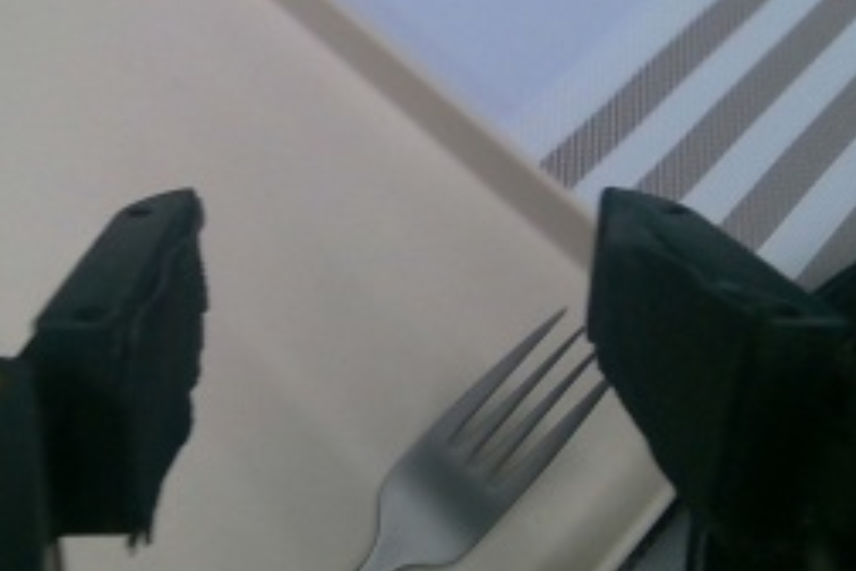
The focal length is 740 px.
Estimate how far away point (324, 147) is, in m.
0.21
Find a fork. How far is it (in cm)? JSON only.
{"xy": [473, 460], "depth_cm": 17.0}
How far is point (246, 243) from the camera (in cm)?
19.6
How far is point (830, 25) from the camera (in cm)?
23.2
